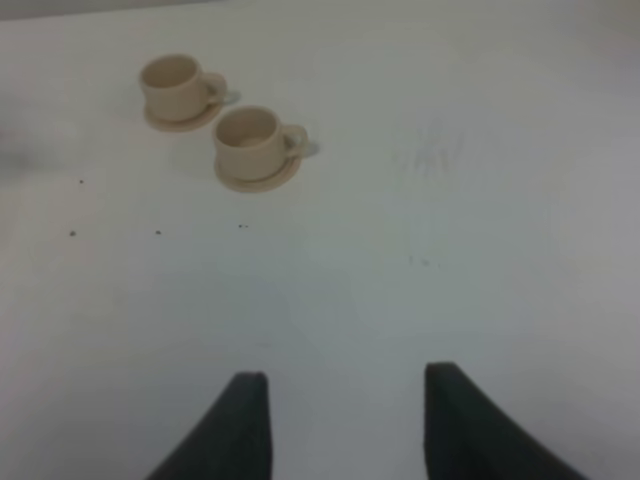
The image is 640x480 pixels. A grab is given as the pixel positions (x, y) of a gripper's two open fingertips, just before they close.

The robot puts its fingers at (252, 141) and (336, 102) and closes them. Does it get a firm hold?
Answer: No

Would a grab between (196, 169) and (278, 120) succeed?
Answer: Yes

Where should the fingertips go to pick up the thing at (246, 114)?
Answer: [[208, 170], [295, 159]]

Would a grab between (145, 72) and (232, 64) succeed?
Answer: No

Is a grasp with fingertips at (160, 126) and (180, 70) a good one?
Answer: Yes

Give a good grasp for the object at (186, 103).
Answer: [[161, 120], [211, 70]]

